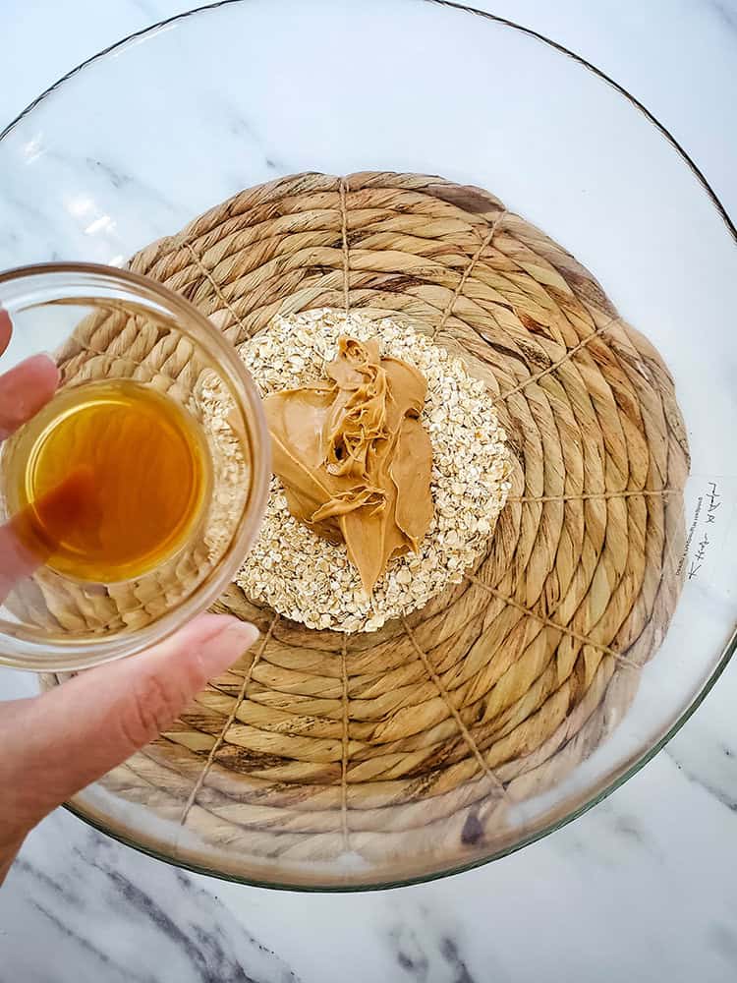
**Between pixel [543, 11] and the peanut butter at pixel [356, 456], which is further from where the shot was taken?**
Pixel [543, 11]

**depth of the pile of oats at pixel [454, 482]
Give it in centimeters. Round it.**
65 cm

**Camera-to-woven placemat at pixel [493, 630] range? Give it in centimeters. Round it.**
64 cm

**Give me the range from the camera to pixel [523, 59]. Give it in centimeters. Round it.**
63 cm

